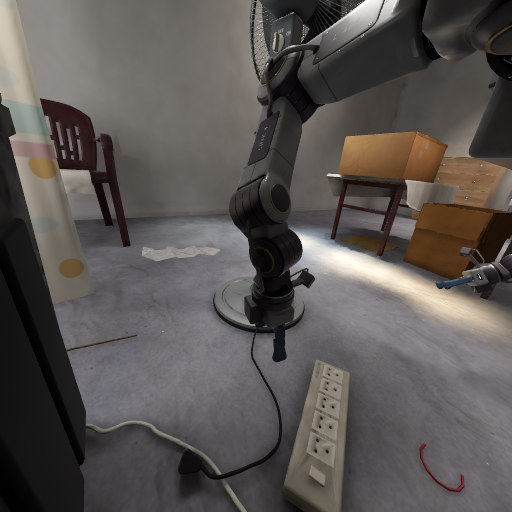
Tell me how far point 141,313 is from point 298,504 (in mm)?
678

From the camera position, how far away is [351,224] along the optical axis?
267.3 centimetres

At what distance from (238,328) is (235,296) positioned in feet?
0.498

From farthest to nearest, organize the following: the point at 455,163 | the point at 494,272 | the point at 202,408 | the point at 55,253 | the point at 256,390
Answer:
the point at 455,163, the point at 55,253, the point at 494,272, the point at 256,390, the point at 202,408

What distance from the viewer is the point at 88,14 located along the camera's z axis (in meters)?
1.452

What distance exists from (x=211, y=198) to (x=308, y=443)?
7.650 feet

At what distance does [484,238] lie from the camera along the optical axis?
46.17 inches

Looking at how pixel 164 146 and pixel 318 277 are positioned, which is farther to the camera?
pixel 164 146

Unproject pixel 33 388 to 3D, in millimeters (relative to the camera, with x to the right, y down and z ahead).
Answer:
(-191, 114, 182)

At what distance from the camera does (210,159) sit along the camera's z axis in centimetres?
226.0

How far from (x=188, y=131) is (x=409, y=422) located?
244.3 cm

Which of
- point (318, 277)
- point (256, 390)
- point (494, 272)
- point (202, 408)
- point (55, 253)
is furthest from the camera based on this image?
point (318, 277)

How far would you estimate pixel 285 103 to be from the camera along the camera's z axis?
0.300 metres

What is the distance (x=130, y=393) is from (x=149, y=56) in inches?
91.99

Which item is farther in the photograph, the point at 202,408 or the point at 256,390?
the point at 256,390

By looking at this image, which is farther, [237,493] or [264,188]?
[237,493]

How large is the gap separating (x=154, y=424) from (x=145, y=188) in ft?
6.652

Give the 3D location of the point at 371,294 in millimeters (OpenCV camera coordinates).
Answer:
(575, 192, 1056)

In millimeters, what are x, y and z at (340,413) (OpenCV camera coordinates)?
(188, 351, 472)

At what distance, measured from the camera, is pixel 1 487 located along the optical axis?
0.136m

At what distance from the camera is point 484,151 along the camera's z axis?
238mm

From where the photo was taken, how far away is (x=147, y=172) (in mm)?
1973

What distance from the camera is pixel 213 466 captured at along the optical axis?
1.283ft
